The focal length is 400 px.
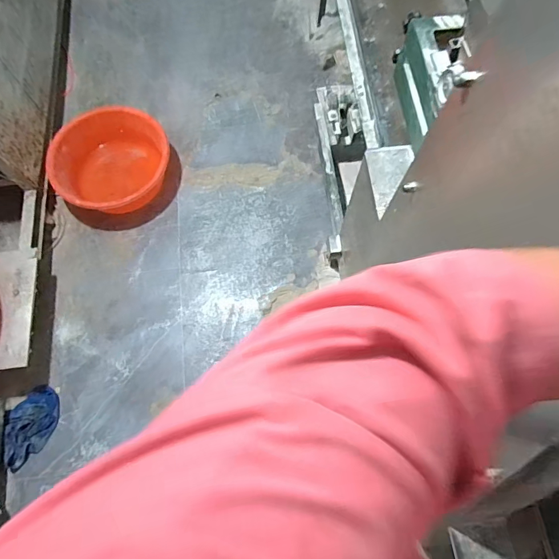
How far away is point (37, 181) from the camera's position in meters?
1.310

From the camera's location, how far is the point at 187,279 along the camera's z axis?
1343 mm

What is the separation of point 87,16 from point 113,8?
11.8 cm

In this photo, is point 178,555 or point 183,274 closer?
point 178,555

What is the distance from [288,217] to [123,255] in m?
0.595

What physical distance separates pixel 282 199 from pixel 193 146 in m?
0.398

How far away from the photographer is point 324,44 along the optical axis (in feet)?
5.095

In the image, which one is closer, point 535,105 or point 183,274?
point 535,105

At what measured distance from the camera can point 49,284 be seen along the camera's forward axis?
1316 millimetres

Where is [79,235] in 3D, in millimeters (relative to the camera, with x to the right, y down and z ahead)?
(-706, -156, 1393)

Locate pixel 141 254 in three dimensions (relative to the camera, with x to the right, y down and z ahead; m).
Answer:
(-0.479, -0.086, 1.375)

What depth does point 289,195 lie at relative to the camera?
143.1 cm

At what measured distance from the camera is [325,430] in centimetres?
13.1

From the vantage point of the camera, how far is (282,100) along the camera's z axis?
1549mm

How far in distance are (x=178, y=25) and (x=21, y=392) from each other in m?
1.526

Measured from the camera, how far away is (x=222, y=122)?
1531 mm

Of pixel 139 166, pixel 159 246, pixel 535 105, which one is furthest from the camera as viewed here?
pixel 139 166

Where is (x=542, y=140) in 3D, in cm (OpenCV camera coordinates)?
(23.5, -12.4, 35.4)

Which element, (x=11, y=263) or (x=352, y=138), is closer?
(x=11, y=263)

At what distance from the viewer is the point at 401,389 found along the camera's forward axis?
0.482 ft

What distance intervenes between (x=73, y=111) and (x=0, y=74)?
36.2 cm

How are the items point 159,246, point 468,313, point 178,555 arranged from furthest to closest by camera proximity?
point 159,246 > point 468,313 > point 178,555

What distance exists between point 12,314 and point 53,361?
19.9 centimetres
